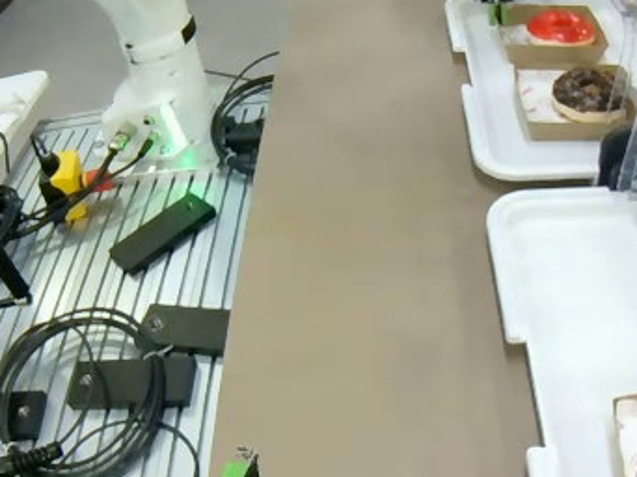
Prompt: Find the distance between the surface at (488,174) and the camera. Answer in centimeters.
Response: Roughly 70.0 centimeters.

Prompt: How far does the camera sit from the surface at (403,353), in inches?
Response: Roughly 21.8 inches.

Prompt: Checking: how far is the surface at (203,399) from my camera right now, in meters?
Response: The depth is 0.723 meters.

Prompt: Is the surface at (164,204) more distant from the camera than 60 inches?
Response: No.

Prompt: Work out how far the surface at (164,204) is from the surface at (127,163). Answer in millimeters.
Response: Approximately 104 millimeters.

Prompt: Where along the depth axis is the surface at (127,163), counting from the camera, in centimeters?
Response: Roughly 102.2 centimeters from the viewpoint.

